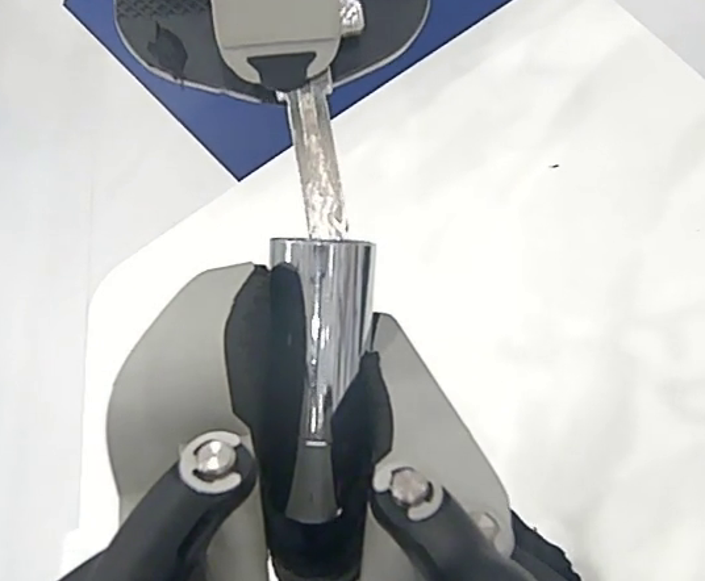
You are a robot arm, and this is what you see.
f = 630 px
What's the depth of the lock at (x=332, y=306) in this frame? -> 106 millimeters
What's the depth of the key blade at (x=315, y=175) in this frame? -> 119 millimeters
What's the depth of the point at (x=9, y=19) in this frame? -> 3986 millimeters
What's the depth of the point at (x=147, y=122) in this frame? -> 2222 millimeters
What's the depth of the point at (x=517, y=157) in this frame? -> 498 millimeters
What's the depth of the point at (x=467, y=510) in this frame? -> 87 millimeters
